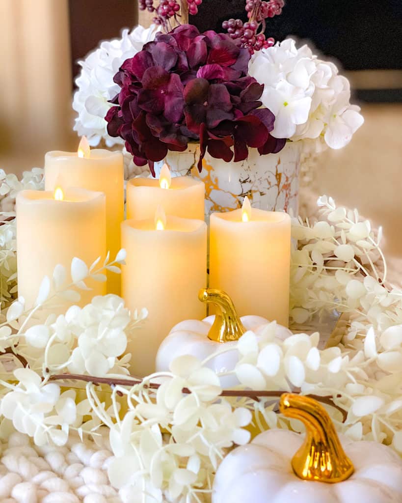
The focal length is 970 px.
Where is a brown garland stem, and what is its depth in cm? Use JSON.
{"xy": [185, 390], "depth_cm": 73.6}
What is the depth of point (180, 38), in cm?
95.9
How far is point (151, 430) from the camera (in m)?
0.697
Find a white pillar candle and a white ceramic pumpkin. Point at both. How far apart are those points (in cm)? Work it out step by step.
White pillar candle: pixel (162, 279), depth: about 86.2 cm
White ceramic pumpkin: pixel (213, 336), depth: about 80.6 cm
Difference across the image: about 6.4 cm
Depth difference = 86.2 - 80.6 = 5.6 cm
Straight-line distance = sqrt(difference across the image^2 + depth difference^2) = sqrt(6.4^2 + 5.6^2) = 8.5 cm
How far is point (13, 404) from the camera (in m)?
0.729
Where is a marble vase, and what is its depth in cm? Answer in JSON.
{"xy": [244, 178], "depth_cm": 102.6}
